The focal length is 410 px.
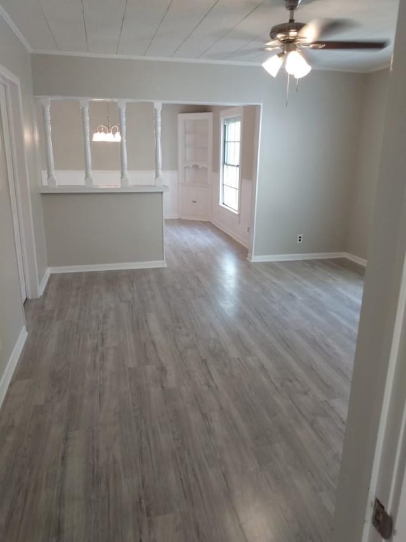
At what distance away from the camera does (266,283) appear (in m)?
4.93

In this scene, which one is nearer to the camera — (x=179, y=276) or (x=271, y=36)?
(x=271, y=36)

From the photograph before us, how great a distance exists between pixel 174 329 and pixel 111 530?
201cm

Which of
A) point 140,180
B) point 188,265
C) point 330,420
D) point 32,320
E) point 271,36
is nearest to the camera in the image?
point 330,420

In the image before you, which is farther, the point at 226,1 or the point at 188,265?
the point at 188,265

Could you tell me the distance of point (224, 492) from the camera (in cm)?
194

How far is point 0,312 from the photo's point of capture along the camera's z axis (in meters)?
2.69

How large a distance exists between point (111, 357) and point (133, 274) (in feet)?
6.94

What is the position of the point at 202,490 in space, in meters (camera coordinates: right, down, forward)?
(0.00, 1.05, 1.96)

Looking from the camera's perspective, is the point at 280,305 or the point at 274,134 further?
the point at 274,134

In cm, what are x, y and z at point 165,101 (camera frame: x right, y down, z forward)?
(-45, -205, 495)

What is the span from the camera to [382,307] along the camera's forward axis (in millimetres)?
776

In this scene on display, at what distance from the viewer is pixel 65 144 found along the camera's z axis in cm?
774

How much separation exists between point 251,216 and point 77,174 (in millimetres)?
3999

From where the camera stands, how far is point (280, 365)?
3.10m

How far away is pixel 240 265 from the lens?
562cm

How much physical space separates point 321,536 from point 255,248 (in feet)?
14.0

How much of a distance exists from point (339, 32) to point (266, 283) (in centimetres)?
266

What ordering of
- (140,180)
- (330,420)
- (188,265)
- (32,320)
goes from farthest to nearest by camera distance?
(140,180)
(188,265)
(32,320)
(330,420)

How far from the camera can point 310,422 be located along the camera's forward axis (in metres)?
2.46

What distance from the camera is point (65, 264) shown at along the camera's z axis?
520cm

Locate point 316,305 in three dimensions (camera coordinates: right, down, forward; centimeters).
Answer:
(121, 36, 431)

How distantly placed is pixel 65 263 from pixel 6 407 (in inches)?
113
